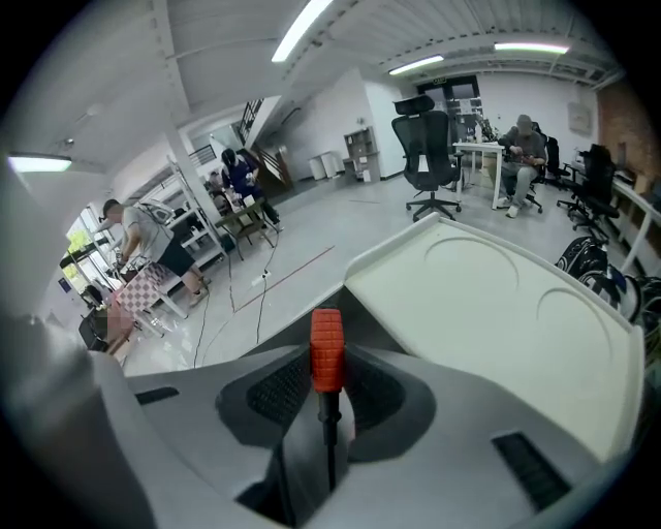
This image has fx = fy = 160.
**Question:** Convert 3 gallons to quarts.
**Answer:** 12 quarts

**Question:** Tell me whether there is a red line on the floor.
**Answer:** Yes, there is a thin red line on the floor.

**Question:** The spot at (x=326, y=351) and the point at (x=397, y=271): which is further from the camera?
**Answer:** the point at (x=397, y=271)

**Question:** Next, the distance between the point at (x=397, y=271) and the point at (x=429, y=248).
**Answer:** 4.3 cm

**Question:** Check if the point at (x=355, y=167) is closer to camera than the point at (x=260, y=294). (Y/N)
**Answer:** N

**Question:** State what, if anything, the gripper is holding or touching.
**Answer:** No gripper fingers are clearly visible, so I can't tell whether anything is being held.

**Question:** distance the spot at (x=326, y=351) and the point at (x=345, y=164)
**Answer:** 409.6 cm

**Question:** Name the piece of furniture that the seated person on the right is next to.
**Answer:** A white table

